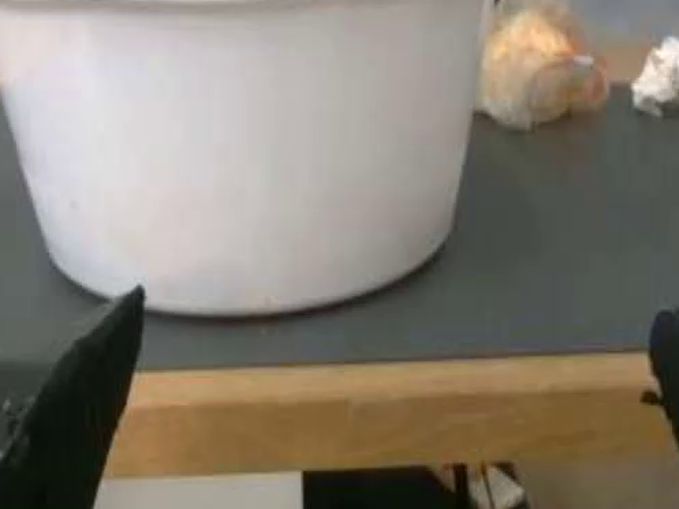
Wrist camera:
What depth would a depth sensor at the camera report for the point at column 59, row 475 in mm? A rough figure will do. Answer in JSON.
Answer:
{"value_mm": 96}
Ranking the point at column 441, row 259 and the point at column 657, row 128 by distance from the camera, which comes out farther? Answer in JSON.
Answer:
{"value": "point at column 657, row 128"}
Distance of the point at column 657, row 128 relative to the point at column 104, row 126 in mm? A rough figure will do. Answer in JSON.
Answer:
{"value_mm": 395}
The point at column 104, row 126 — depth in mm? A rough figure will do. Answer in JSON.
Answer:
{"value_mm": 221}
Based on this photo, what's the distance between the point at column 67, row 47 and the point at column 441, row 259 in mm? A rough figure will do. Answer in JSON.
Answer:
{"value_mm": 167}
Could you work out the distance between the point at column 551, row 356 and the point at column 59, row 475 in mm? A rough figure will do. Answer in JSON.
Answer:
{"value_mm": 187}
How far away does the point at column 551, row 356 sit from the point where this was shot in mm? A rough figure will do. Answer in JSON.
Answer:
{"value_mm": 240}
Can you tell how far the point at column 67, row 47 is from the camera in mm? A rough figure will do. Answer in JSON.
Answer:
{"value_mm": 213}
